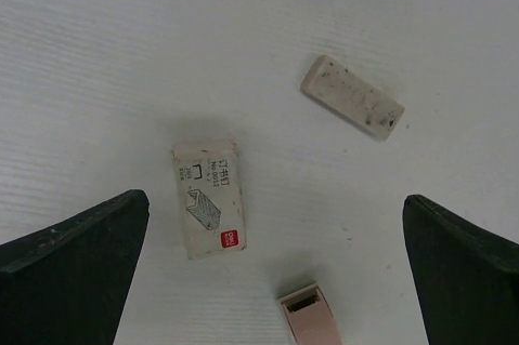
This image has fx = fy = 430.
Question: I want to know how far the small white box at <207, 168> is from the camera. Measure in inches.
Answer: approx. 7.8 inches

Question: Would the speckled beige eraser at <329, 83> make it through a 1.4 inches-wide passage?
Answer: yes

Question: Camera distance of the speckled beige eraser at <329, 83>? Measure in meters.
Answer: approx. 0.207 meters

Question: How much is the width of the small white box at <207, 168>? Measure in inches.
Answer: approx. 1.1 inches

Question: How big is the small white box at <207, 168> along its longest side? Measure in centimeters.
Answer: approx. 5.4 centimeters

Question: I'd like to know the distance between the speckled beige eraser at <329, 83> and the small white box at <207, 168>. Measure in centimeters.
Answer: approx. 7.1 centimeters

